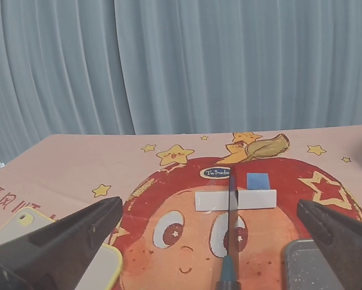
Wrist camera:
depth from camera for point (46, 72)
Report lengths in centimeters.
112.6
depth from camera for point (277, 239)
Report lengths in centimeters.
20.2
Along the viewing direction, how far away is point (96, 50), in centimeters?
93.4
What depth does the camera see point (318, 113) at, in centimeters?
81.1
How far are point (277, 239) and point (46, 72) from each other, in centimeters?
154.5
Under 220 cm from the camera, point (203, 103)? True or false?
true
